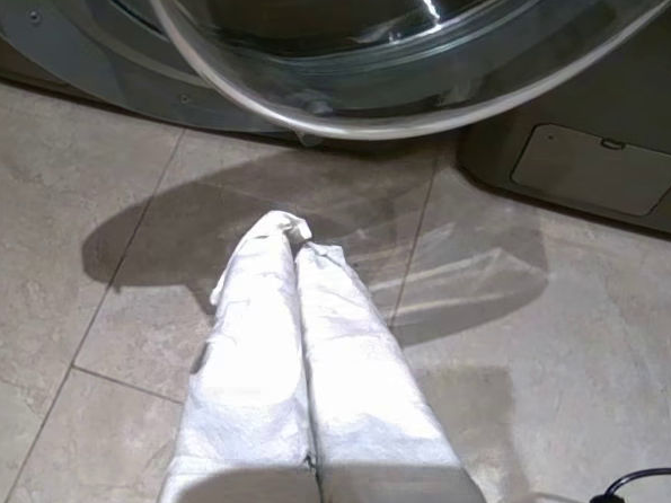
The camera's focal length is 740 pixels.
Does the camera see the spot at pixel (109,488) from a shorter distance than the spot at pixel (524,361)? Format: JSON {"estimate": true}
Depth of the spot at pixel (19,310) from the viewer? Use cm. Format: JSON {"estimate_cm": 82.0}
How far is the spot at pixel (655,405) from me, looking through this camera? Use cm. Format: JSON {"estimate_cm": 84.9}
What depth does the camera see the spot at pixel (201,267) at? Use cm. Format: JSON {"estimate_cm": 87.7}
Straight-line distance, the spot at pixel (635,284) to the spot at pixel (109,488)? Use cm. Format: JSON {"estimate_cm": 65.1}
